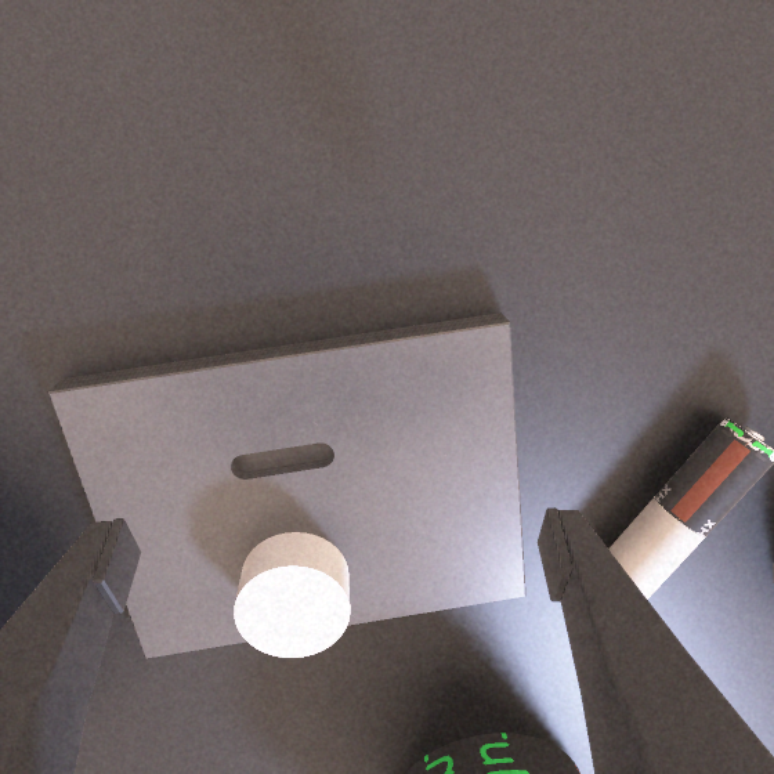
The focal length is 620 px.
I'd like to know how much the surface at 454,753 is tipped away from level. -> 89°.
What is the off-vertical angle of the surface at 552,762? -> 1°.
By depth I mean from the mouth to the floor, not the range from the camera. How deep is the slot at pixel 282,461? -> 5 mm.
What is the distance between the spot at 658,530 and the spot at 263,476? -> 120 mm.
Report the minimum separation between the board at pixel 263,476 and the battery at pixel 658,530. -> 23 mm.
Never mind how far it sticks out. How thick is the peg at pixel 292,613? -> 33 mm.
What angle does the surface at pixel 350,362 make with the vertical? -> 90°.
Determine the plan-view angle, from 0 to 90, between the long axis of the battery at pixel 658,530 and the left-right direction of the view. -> 57°.
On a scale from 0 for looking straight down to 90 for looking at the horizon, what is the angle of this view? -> 22°.
